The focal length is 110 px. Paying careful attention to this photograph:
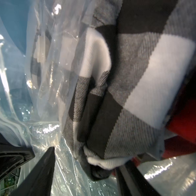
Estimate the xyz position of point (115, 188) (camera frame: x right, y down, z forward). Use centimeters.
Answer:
(2.2, 11.8, 16.5)

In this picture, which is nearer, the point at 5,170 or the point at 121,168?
the point at 121,168

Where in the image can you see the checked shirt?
(137,71)

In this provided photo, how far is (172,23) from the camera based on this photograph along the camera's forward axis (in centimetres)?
5.4

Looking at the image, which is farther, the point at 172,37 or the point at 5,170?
the point at 5,170

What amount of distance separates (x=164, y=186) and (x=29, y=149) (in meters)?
0.154

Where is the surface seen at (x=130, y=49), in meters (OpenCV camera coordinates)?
(0.017, -0.026, 0.064)

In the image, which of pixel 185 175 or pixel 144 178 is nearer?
pixel 144 178

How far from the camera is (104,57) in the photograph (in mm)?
67

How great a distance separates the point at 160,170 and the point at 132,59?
0.116 m

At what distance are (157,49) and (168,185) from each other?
12.5cm

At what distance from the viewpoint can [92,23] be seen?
2.66 inches

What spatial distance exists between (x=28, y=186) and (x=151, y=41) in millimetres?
99

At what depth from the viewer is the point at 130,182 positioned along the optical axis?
0.068 meters

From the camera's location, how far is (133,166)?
76 millimetres

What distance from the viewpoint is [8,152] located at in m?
0.121

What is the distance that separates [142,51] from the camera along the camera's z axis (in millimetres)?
60

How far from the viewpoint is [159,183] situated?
12.6 cm
